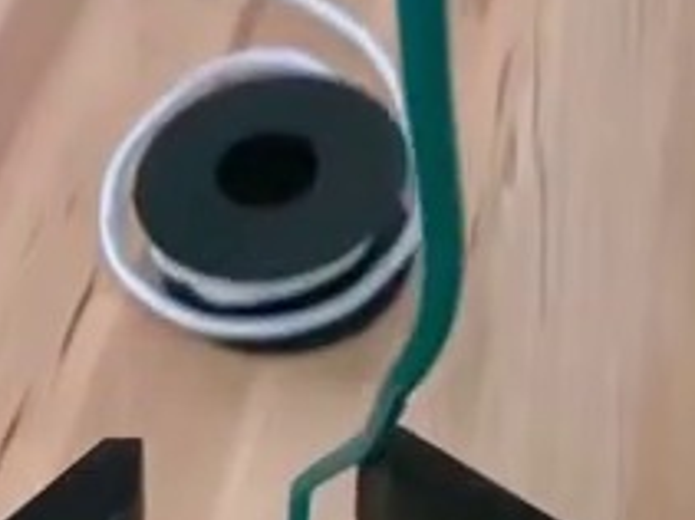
### distance from camera to point <624, 77>? A rough figure will do.
32 centimeters

### How much distance separates the camera from point <77, 176>? A rough figure will do.
32 centimeters

### Quick sanity check: point <594, 100> more than 50 centimeters out from the camera? Return a boolean.
false

### Looking at this photo, what's the depth of point <24, 462>? A rough figure will do.
26 centimeters

### Point <337, 518> — depth? A rough figure will do.
24 centimeters

### Please give distance of point <337, 518> from point <564, 153>. A rough figure will do.
12 centimeters

### How far does the camera sit from point <357, 120>? A rough figure will do.
27 centimeters

